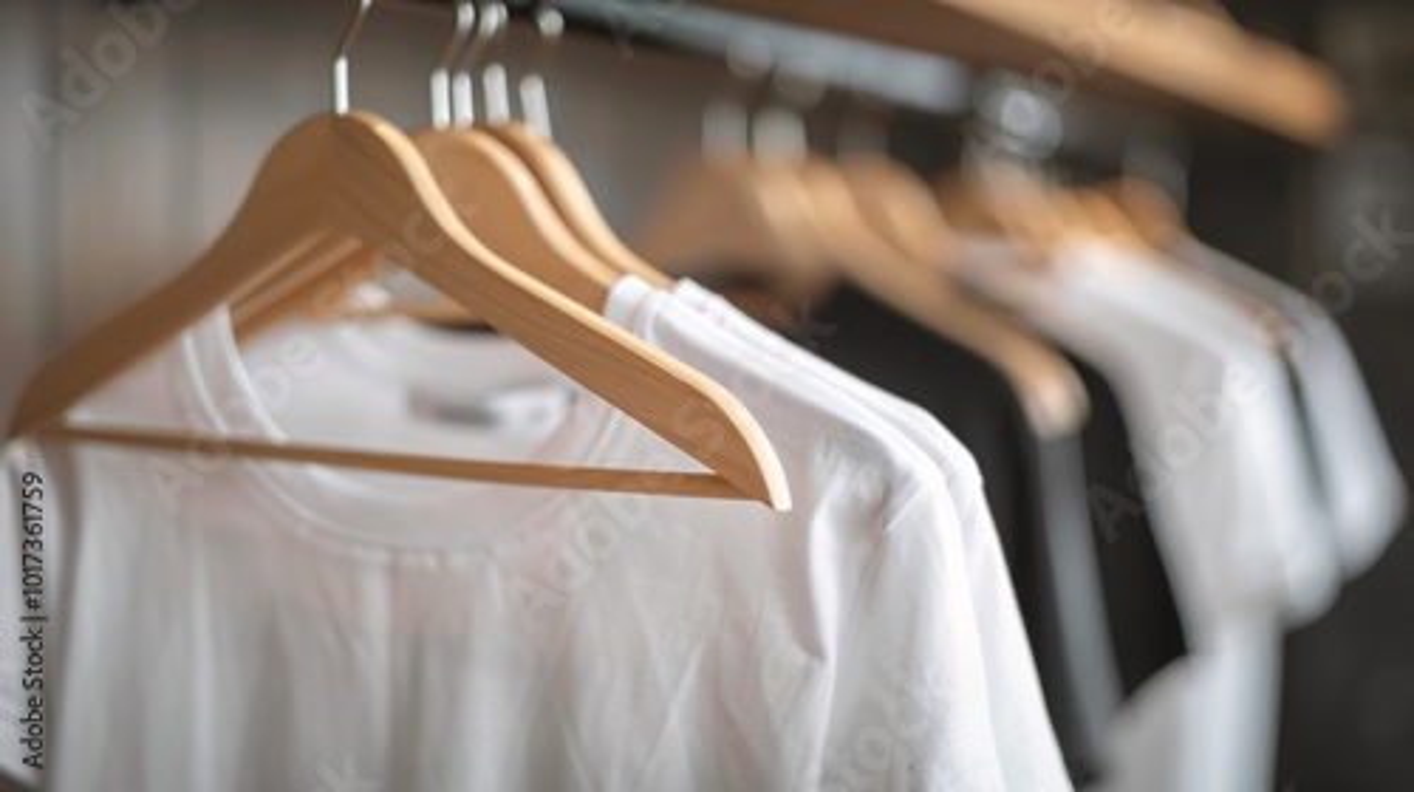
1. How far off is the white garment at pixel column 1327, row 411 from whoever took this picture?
192.8 centimetres
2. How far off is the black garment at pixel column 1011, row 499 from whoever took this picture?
147.1 centimetres
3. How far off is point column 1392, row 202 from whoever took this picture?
257.6 centimetres
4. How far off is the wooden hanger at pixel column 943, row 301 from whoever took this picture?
161.1 centimetres
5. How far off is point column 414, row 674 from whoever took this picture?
125.5 centimetres
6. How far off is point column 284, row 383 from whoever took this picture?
141.9 centimetres
